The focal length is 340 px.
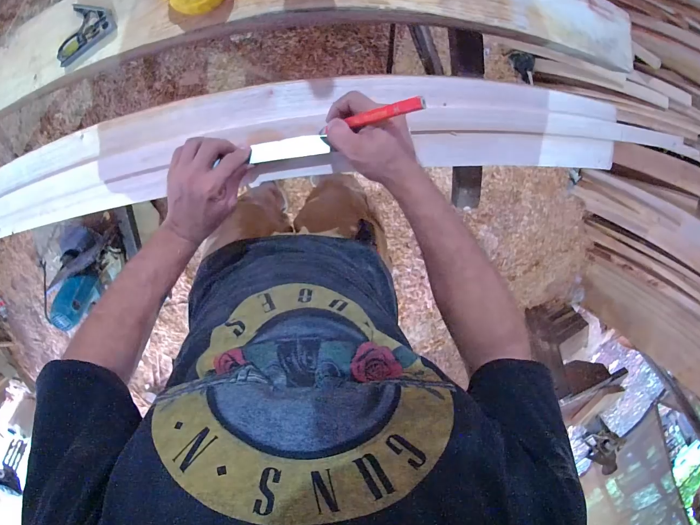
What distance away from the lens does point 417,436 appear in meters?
0.20

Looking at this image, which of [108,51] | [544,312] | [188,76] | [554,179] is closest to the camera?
[108,51]

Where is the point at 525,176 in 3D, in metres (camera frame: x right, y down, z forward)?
(0.803, -0.385, 1.336)

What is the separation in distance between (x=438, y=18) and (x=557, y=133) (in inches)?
10.89

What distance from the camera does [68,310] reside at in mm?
482

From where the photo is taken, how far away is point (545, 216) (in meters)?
1.42

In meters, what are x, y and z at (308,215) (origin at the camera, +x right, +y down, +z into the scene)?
(-0.090, -0.103, 0.728)

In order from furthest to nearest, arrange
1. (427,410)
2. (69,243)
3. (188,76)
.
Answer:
1. (188,76)
2. (69,243)
3. (427,410)

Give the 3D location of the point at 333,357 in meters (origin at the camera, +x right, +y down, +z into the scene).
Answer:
(-0.013, 0.078, 0.268)

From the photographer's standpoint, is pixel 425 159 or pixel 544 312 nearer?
pixel 425 159

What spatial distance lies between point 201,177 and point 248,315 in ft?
0.55

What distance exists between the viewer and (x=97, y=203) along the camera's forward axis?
0.41 m

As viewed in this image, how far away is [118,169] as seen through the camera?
386mm

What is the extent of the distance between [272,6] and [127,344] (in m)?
0.42

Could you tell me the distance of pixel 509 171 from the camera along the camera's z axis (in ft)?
4.33

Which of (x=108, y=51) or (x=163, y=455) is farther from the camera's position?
(x=108, y=51)

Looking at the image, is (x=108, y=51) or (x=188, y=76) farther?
(x=188, y=76)

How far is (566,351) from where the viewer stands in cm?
154.4

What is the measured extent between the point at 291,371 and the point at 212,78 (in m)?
1.14

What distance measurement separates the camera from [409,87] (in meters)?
0.41

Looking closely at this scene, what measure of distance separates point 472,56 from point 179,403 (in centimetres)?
57.0

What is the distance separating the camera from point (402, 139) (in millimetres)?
347

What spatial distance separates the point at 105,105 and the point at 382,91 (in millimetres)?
1201
